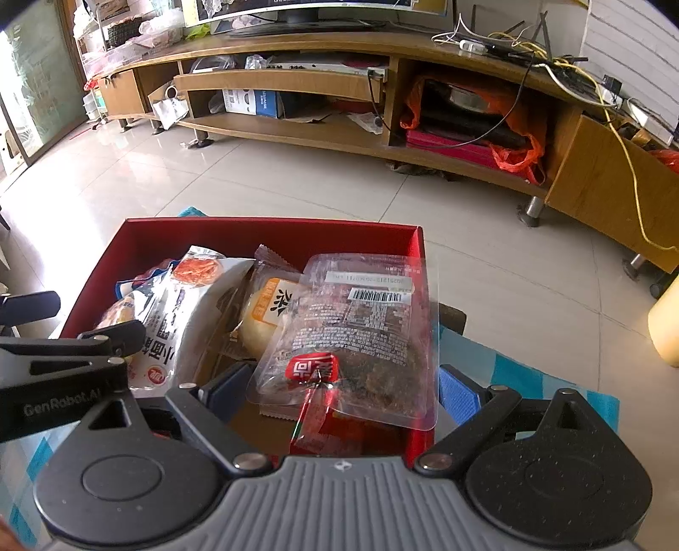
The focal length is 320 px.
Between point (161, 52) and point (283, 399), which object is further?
point (161, 52)

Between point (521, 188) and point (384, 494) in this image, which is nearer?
point (384, 494)

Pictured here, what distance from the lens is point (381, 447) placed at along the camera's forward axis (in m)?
0.176

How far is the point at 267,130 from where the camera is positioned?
2.596ft

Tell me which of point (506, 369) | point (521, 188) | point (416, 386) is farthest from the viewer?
point (521, 188)

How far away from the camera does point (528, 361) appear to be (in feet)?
1.701

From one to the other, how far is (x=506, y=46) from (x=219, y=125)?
84.1cm

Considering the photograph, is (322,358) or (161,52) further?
(161,52)

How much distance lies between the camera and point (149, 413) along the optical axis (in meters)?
0.075

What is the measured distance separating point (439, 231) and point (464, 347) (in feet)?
1.646

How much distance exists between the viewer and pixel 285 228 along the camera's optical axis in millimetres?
251

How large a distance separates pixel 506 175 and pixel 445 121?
0.607 ft

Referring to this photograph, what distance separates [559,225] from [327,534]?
3.137ft

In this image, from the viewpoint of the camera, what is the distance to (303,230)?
250mm

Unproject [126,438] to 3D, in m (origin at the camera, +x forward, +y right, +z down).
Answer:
(0.053, -0.048, 0.032)

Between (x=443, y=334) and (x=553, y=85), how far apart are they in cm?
56.4

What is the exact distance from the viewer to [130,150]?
1.069 metres

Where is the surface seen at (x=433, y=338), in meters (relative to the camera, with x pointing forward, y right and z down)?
(0.147, 0.044, 0.021)

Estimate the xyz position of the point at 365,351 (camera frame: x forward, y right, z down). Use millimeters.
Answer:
(135, 10, 25)

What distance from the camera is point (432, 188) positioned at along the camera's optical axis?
2.631 feet

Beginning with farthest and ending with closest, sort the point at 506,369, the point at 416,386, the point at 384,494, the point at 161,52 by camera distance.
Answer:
1. the point at 161,52
2. the point at 506,369
3. the point at 416,386
4. the point at 384,494

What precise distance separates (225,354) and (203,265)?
0.067 metres

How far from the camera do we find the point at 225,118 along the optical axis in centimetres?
86.4
